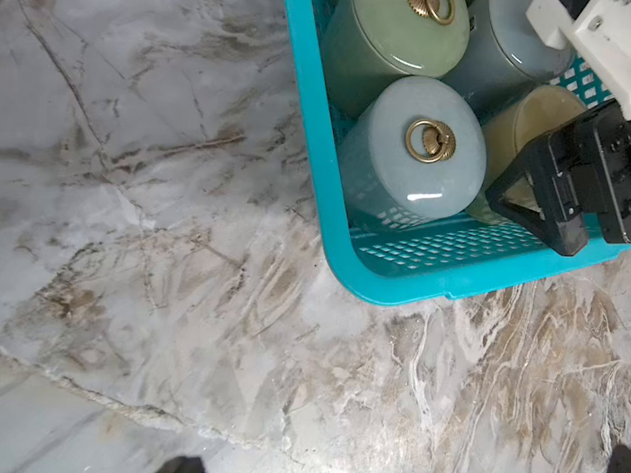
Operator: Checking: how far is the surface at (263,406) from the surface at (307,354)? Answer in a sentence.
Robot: The actual distance between the surface at (263,406) and the surface at (307,354) is close to 4.0 cm.
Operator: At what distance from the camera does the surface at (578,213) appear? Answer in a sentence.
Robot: The camera sees the surface at (578,213) at a depth of 20.9 cm.
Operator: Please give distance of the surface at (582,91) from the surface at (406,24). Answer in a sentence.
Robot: The surface at (582,91) and the surface at (406,24) are 17.3 cm apart.
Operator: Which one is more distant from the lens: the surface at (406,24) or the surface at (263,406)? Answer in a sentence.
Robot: Seen from the camera, of the surface at (406,24) and the surface at (263,406) the further one is the surface at (263,406).
